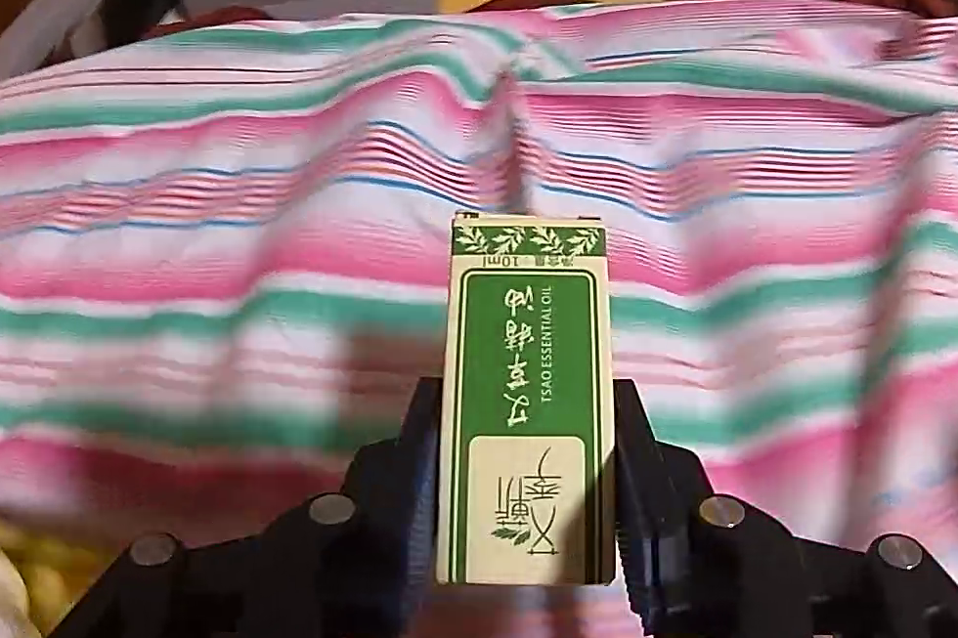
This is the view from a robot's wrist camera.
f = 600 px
How broad is the green-and-cream cardboard essential-oil box located at column 528, row 355?
1: 5.3 cm
2: 3.0 cm
2

hey which is further back, the striped cloth located at column 132, row 288 or the green-and-cream cardboard essential-oil box located at column 528, row 355
1: the striped cloth
2: the green-and-cream cardboard essential-oil box
1

